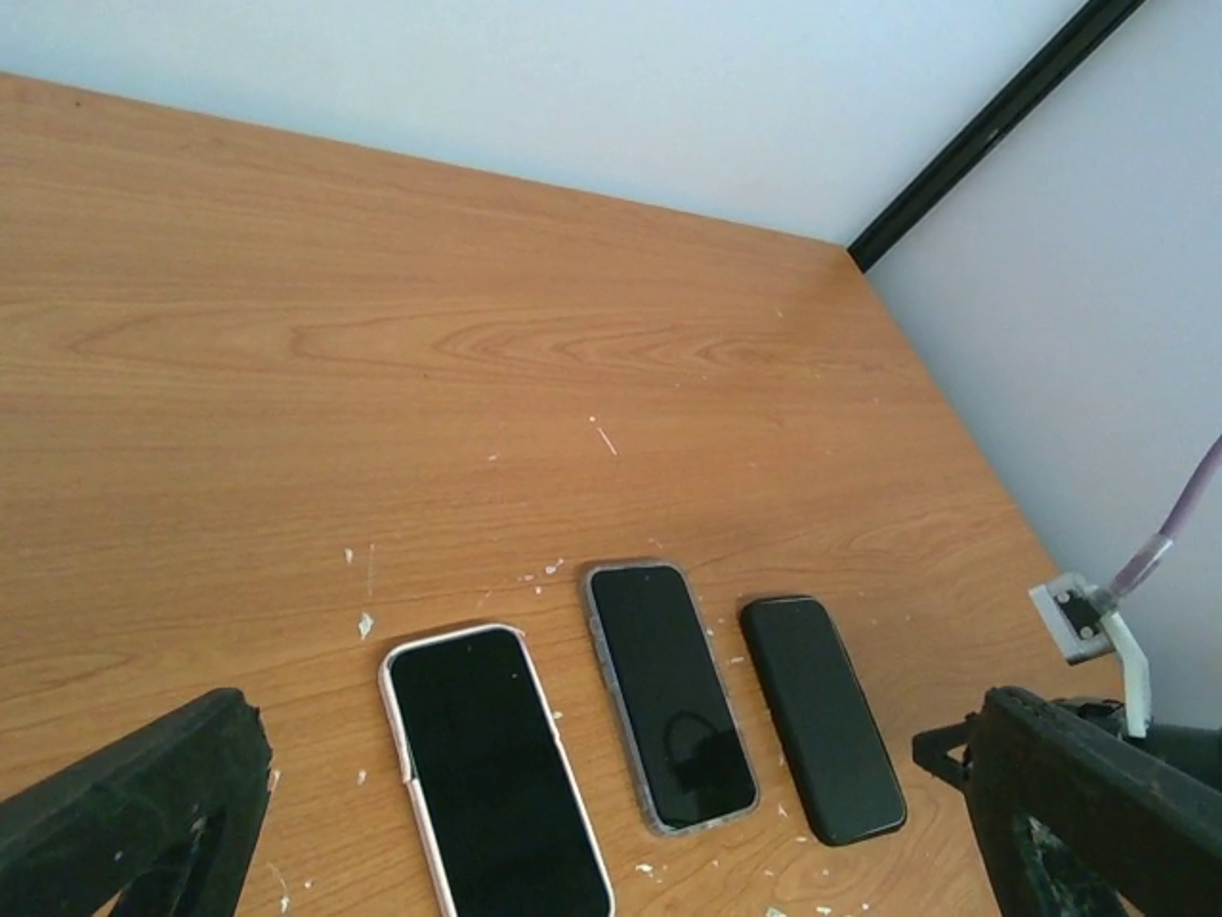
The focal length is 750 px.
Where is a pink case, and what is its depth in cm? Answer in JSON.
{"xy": [493, 767], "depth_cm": 35.3}
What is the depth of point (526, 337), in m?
0.541
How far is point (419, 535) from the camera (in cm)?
40.9
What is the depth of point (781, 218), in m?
0.847
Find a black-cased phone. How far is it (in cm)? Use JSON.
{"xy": [821, 717], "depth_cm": 46.7}
